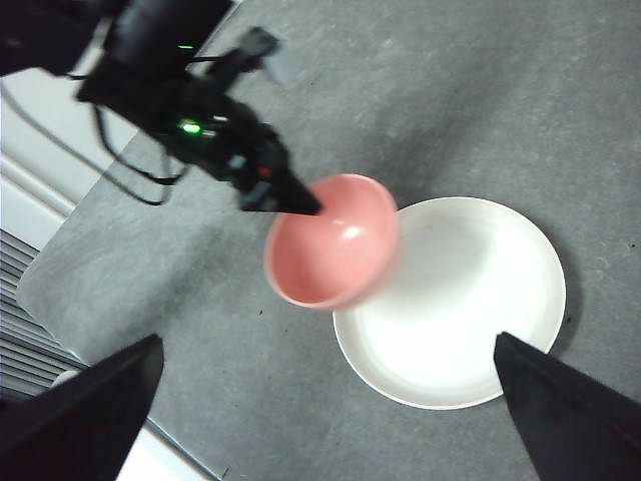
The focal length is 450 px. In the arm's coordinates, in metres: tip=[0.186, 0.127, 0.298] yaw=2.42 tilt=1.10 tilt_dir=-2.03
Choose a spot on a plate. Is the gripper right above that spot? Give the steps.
Plate: at (451, 300)
Going straight down, the gripper lands: below the image
Error right in the image ≈ -0.010 m
Error up in the image ≈ 0.158 m
Image right, in the arm's axes = (cos(yaw), sin(yaw)) = (cos(2.42), sin(2.42)) = (-0.751, 0.661)
Image up, in the arm's axes = (-sin(yaw), cos(yaw)) = (-0.661, -0.751)
Move = error right × image right + error up × image up = -0.010 × (-0.751, 0.661) + 0.158 × (-0.661, -0.751) = (-0.097, -0.125) m
Target = tip + move = (0.186, 0.127) + (-0.097, -0.125) = (0.089, 0.002) m
Length of the move = √((-0.097)² + (-0.125)²) = 0.158 m
Lined up (within 0.02 m)? 0.158 ≥ 0.02, so no
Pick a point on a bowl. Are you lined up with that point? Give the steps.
Bowl: at (331, 257)
Going straight down, the gripper lands: below the image
Error right in the image ≈ -0.105 m
Error up in the image ≈ 0.203 m
Image right, in the arm's axes = (cos(yaw), sin(yaw)) = (cos(2.42), sin(2.42)) = (-0.751, 0.661)
Image up, in the arm's axes = (-sin(yaw), cos(yaw)) = (-0.661, -0.751)
Move = error right × image right + error up × image up = -0.105 × (-0.751, 0.661) + 0.203 × (-0.661, -0.751) = (-0.055, -0.222) m
Target = tip + move = (0.186, 0.127) + (-0.055, -0.222) = (0.131, -0.095) m
Length of the move = √((-0.055)² + (-0.222)²) = 0.229 m
Lined up (within 0.02 m)? 0.229 ≥ 0.02, so no
